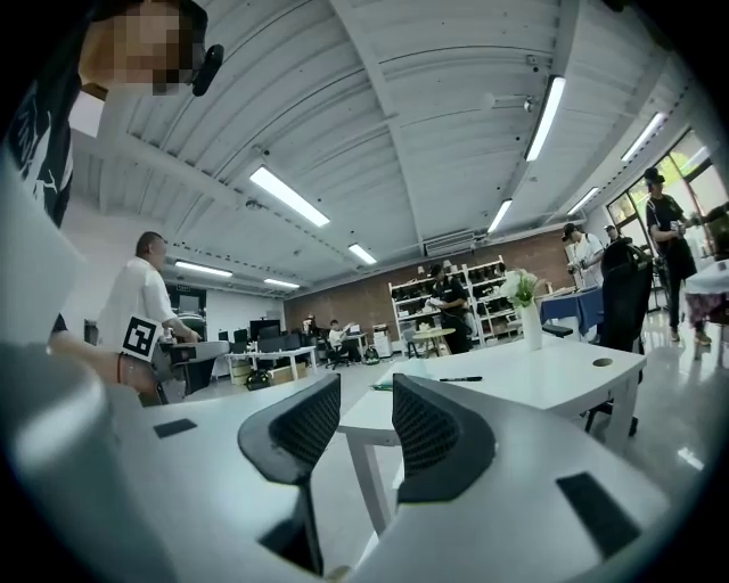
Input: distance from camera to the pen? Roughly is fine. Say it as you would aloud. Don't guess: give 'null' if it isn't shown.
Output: forty-eight centimetres
